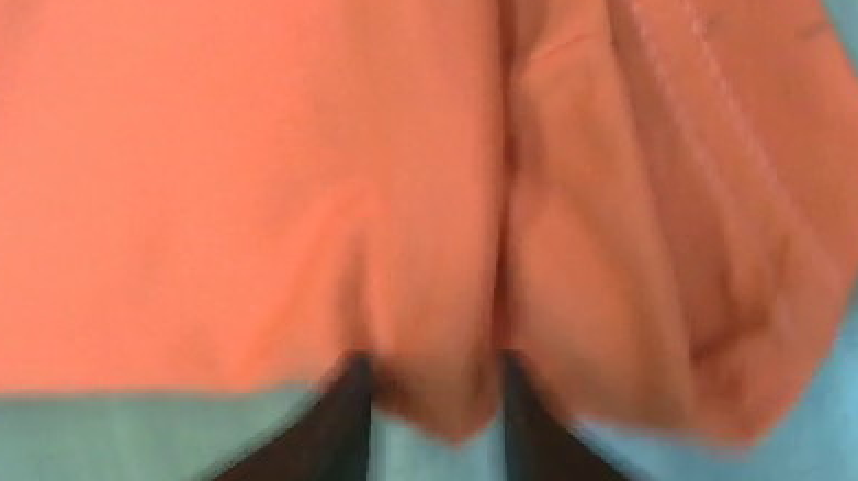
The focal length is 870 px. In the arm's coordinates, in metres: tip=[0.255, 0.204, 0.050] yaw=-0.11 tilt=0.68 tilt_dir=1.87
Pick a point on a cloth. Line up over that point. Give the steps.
Cloth: at (91, 53)
Going straight down, the gripper lands at: (451, 354)
Offset right in the image ≈ -0.071 m
Offset up in the image ≈ 0.053 m
Image right, in the arm's axes = (cos(yaw), sin(yaw)) = (cos(-0.11), sin(-0.11)) = (0.994, -0.110)
Image up, in the arm's axes = (-sin(yaw), cos(yaw)) = (0.110, 0.994)
Move = offset right × image right + offset up × image up = -0.071 × (0.994, -0.110) + 0.053 × (0.110, 0.994) = (-0.065, 0.060) m
Goal = tip + move = (0.255, 0.204) + (-0.065, 0.060) = (0.190, 0.264) m
Length of the move = √((-0.065)² + 0.060²) = 0.088 m
Lined up before the move (within 0.02 m)? 0.088 ≥ 0.02, so no
